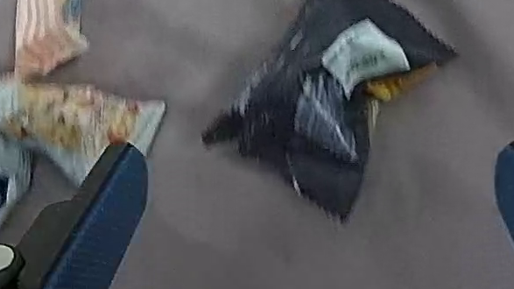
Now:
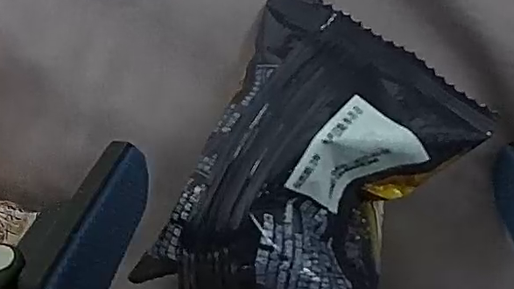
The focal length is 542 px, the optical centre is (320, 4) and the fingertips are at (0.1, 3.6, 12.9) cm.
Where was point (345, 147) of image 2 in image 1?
[359, 47]
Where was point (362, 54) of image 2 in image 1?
[375, 9]
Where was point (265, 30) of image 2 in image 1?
out of view
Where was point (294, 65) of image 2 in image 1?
[330, 10]
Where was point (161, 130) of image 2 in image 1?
[232, 45]
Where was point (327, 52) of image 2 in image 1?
[352, 4]
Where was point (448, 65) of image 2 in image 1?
[428, 16]
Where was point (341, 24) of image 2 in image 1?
out of view
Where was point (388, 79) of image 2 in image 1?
[389, 23]
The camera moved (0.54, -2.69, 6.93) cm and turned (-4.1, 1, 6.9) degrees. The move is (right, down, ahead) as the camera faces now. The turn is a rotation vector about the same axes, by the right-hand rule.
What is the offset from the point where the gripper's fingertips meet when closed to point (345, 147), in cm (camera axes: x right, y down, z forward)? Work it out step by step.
In image 1: (359, 47)
Lens distortion: small
With the camera's turn undone = (359, 47) rotated by (4.1, -1, -6.9) degrees = (352, 4)
Parallax in y = 4 − 147 = -143 px
Pixels from centre = 4 − 4 = 0 px
Depth = (focal length × move down − pixels from centre × move ahead) ÷ parallax = (542 × (-2.69) − 0 × 6.93) ÷ (-143) = (-1457.98 − 0) ÷ (-143) = -1457.98 ÷ (-143) = 10.2 cm
Right of the camera = (x − centre x) × depth ÷ focal length = (345 − 320) × 10.2 ÷ 542 = 0.5 cm
Down from the camera = (y − centre y) × depth ÷ focal length = (147 − 4) × 10.2 ÷ 542 = 2.7 cm
From the fingertips = (right, down, depth) − fingertips = (0.5, 2.7, 10.2) − (0.1, 3.6, 12.9) = (0.4, -0.9, -2.7) cm
Between the fingers? maybe
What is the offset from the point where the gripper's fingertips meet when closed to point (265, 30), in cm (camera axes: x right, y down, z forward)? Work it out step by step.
In image 1: out of view, so can't triangulate
Depth ≈ 12.6 cm
Right of the camera = (x − centre x) × depth ÷ focal length = (265 − 320) × 12.6 ÷ 542 = -1.3 cm
Down from the camera = (y − centre y) × depth ÷ focal length = (30 − 4) × 12.6 ÷ 542 = 0.6 cm
From the fingertips = (right, down, depth) − fingertips = (-1.3, 0.6, 12.6) − (0.1, 3.6, 12.9) = (-1.4, -3.0, -0.3) cm
Between the fingers? no
